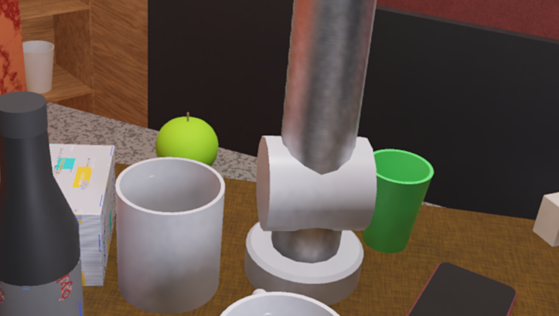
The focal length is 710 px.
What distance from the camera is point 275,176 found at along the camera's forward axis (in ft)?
1.899

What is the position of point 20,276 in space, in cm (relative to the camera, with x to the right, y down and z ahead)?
(-16.4, 7.5, 44.7)

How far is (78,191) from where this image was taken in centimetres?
61.7

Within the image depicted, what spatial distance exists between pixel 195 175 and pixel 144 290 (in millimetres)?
111

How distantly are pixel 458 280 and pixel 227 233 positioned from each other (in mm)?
228

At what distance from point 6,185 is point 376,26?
70.0 centimetres

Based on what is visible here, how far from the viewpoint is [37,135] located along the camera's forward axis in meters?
0.421

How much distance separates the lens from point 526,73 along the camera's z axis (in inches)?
38.63

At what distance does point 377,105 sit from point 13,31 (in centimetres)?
52.7

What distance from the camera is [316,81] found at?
551mm

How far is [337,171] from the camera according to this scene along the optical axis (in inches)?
23.16

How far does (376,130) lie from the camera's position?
1.100m

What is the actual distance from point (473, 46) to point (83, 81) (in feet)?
3.068

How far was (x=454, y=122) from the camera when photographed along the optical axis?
3.444 ft

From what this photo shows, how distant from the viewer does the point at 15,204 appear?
17.08 inches

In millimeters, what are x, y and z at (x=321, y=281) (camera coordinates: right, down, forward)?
(36, 107, 614)

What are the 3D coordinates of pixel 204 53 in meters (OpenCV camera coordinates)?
(-0.122, -0.169, 1.147)

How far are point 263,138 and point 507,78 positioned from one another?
0.511m
